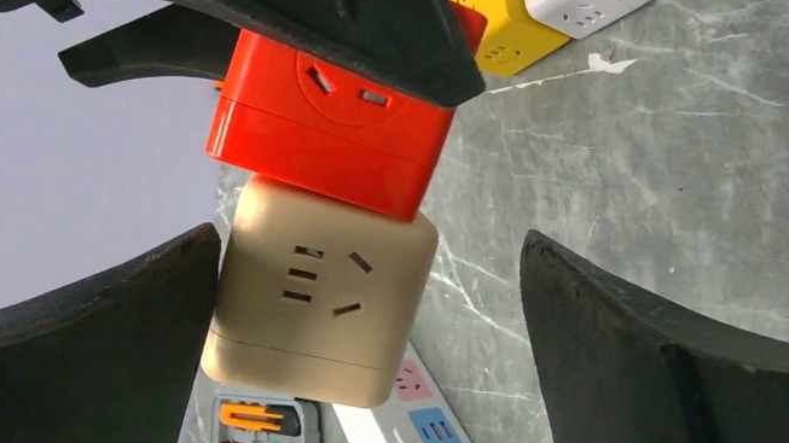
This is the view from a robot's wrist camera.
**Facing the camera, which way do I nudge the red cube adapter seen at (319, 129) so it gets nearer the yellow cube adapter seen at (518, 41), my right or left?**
left

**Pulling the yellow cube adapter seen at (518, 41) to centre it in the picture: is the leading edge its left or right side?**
left

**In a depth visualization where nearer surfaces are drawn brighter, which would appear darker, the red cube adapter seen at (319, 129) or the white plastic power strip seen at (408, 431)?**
the white plastic power strip

